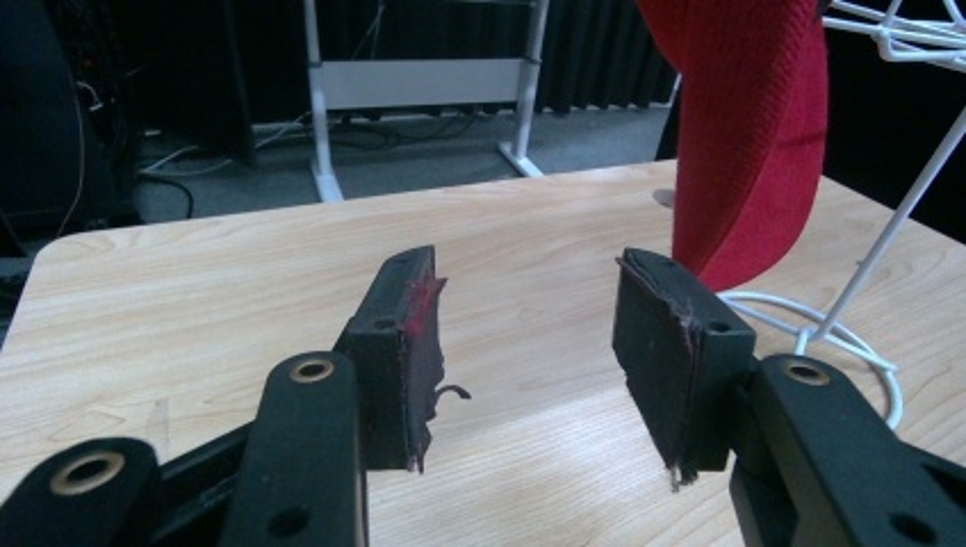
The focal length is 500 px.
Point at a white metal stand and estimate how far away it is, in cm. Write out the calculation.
Location: (349, 85)
Edges: (313, 100), (534, 100)
Size in the image = 534 − 313 = 221 px
Actual size ≈ 74.4 cm
Distance from the camera = focal length × actual size ÷ size in the image = 500 × 74.4 ÷ 221 = 168.3 cm
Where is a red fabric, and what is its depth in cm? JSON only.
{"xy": [743, 46], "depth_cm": 10.7}
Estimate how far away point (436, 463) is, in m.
0.247
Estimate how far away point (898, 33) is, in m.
0.208
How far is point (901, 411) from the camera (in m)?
0.305
